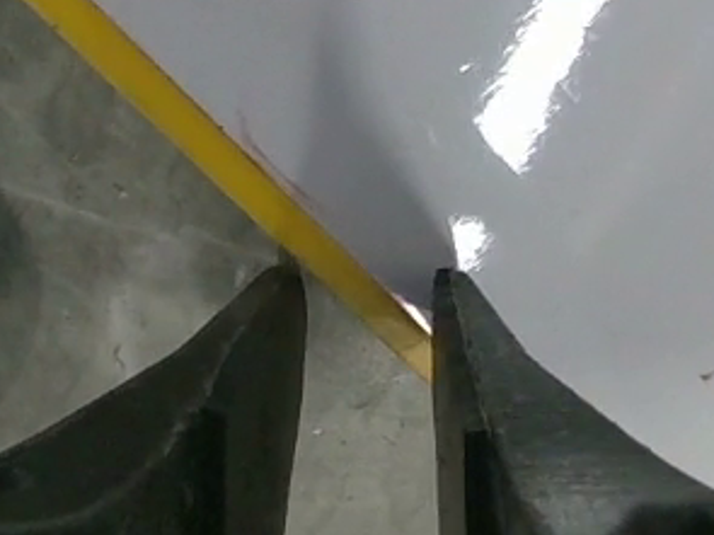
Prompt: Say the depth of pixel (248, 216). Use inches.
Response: 5.5 inches or so.

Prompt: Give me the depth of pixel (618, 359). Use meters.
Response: 0.159 meters.

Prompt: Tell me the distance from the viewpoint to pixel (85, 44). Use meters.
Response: Somewhere near 0.123 meters.

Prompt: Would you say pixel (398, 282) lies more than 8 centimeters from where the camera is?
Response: yes

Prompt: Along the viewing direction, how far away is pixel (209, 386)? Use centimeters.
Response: Maybe 9.9 centimeters.

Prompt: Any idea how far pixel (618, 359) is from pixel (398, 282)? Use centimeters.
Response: Roughly 3.8 centimeters.

